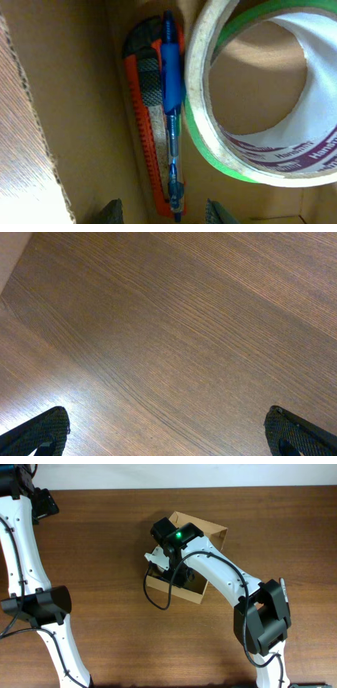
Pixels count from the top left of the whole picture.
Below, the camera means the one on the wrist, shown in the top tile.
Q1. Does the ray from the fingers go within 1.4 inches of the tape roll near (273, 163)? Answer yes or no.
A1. No.

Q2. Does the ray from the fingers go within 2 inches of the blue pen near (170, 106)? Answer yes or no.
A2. Yes.

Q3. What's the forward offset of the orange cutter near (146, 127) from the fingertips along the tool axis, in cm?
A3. 6.6 centimeters.

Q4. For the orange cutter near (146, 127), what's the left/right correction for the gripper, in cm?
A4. Left: 1.2 centimeters.

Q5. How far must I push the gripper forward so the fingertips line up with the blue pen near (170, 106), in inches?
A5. 2.3 inches.

